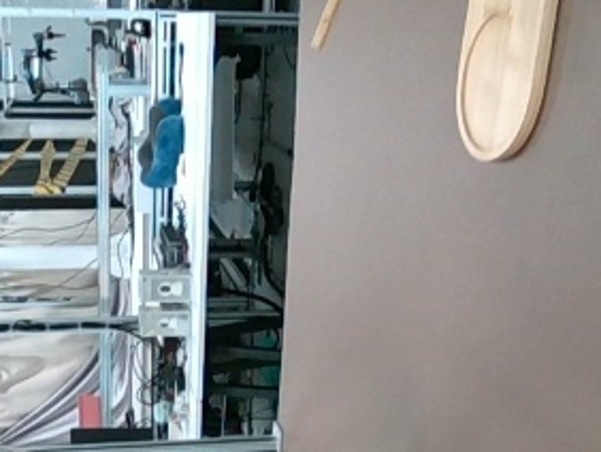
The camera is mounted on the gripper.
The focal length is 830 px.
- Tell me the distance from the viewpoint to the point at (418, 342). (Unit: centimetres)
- roughly 98.9 cm
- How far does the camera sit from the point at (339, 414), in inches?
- roughly 50.1 in
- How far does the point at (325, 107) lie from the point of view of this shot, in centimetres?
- roughly 137.2 cm
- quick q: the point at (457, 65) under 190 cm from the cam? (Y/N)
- Y
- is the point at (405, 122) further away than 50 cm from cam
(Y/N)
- Y
